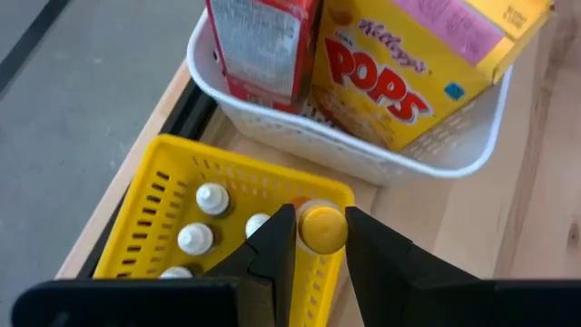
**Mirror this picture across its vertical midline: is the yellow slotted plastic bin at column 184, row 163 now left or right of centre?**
right

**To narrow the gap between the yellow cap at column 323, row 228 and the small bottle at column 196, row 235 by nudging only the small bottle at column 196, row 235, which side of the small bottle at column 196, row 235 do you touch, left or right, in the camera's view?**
left

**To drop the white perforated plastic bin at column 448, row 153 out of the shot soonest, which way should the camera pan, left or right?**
left

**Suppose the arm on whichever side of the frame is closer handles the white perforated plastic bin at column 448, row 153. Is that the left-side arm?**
no

